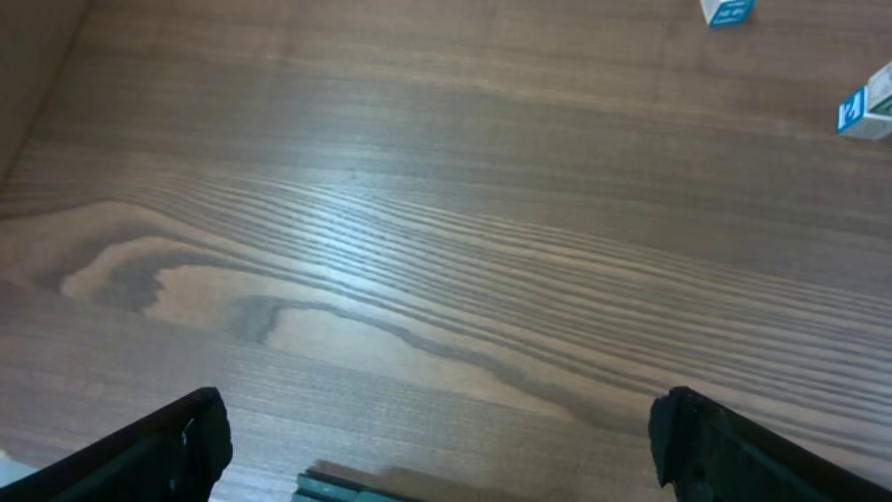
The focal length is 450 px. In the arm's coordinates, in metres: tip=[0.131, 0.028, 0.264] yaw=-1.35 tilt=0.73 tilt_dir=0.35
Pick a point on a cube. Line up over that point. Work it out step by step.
Cube: pixel (859, 124)
Going straight down, the gripper lands at: (486, 385)
Error right in the picture ≈ 0.303 m
Error up in the picture ≈ 0.204 m
Picture right, in the arm's axes = (cos(yaw), sin(yaw)) = (cos(-1.35), sin(-1.35)) = (0.219, -0.976)
Picture up, in the arm's axes = (-sin(yaw), cos(yaw)) = (0.976, 0.219)
Move = error right × picture right + error up × picture up = 0.303 × (0.219, -0.976) + 0.204 × (0.976, 0.219) = (0.265, -0.251) m
New position = tip + move = (0.131, 0.028) + (0.265, -0.251) = (0.396, -0.223) m
Length of the move = √(0.265² + (-0.251)²) = 0.365 m
Lined up to begin with (within 0.02 m)? 0.365 ≥ 0.02, so no
